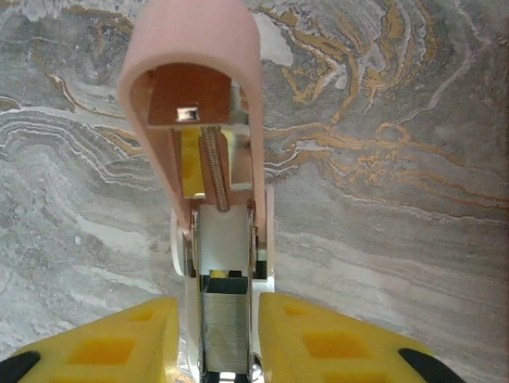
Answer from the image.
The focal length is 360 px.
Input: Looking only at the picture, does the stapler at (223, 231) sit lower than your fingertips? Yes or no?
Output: No.
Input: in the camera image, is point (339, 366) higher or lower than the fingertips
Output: Point (339, 366) is lower in the camera image.
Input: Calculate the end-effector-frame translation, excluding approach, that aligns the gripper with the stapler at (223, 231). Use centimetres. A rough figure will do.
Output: To aim the arm at the stapler at (223, 231), jog it 0 cm to the right and 2 cm up.
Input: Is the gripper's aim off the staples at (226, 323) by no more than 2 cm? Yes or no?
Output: Yes.
